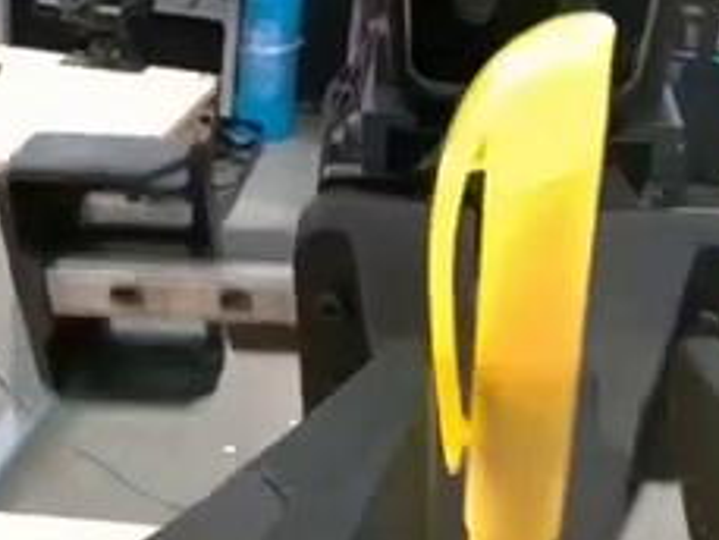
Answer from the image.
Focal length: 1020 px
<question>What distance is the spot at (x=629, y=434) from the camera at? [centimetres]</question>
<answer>The depth is 14.2 centimetres.</answer>
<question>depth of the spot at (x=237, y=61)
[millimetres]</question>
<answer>Somewhere near 4199 millimetres.</answer>
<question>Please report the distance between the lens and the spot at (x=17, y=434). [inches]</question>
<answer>94.4 inches from the camera.</answer>
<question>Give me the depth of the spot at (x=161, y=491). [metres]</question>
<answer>Approximately 2.347 metres.</answer>
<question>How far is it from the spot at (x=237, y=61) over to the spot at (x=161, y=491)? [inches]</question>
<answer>Approximately 90.2 inches.</answer>
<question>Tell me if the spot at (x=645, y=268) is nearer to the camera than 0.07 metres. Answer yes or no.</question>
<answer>no</answer>
